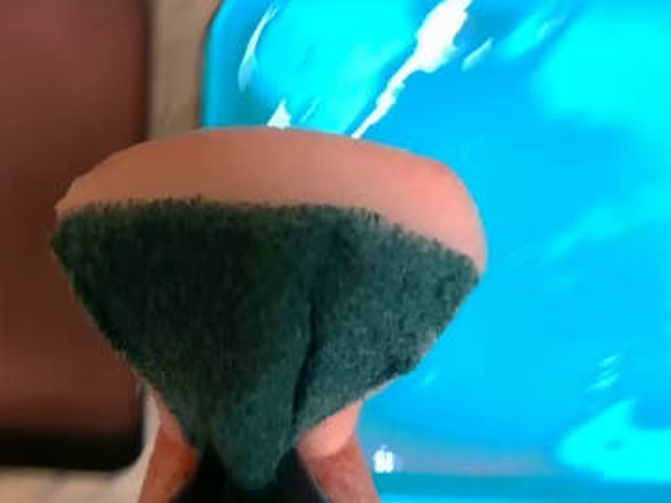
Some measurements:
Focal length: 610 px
> I'm trying to figure out if point (469, 463) or the sponge located at (266, 299) is closer to the camera. Which?
(a) point (469, 463)
(b) the sponge located at (266, 299)
b
> Find the depth of point (276, 6).
(a) 30.8 cm
(b) 7.6 cm
(c) 15.3 cm
a
> Any idea how far point (469, 463) is from the sponge located at (266, 299)?
(a) 19.8 cm
(b) 34.6 cm
b
